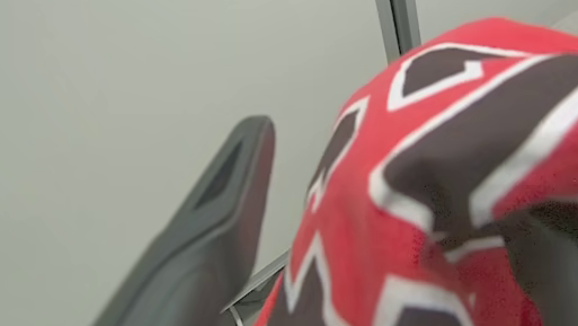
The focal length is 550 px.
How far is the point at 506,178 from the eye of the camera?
71mm

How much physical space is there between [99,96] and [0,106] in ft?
0.28

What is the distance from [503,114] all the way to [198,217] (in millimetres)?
47

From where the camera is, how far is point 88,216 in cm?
65.4

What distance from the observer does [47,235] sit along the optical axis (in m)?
0.64

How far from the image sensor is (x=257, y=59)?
2.247ft

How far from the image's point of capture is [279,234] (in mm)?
795

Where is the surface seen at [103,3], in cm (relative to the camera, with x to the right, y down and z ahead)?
(-18.3, -16.0, 57.4)

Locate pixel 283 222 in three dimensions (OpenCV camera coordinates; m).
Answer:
(-0.004, 0.082, 0.798)

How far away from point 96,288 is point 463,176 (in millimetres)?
676

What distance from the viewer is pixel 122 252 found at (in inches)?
27.20

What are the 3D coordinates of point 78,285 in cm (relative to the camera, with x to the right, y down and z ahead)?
(-22.7, 13.3, 68.0)

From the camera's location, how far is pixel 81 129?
0.61 m

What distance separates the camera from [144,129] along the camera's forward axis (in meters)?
0.65

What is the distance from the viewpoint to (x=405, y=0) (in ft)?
2.54
